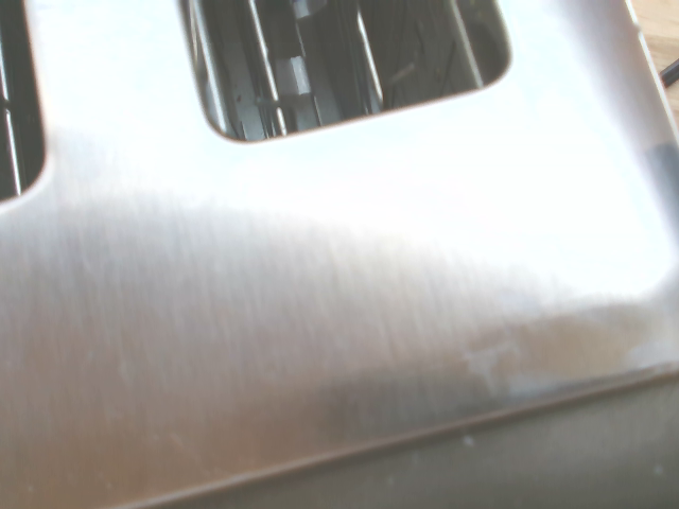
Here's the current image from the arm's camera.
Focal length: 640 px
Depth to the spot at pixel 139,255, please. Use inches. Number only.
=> 2.8
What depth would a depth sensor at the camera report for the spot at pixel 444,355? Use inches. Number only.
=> 2.7
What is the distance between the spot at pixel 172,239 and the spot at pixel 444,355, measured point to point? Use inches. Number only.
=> 1.3
